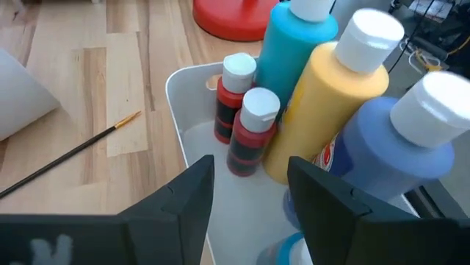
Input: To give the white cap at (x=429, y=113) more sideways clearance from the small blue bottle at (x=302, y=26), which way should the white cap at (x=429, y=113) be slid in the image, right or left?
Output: Right
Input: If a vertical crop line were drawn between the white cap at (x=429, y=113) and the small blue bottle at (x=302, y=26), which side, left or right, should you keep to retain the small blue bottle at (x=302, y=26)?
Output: Left
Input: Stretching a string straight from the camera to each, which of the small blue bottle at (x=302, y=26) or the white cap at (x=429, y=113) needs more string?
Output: The small blue bottle
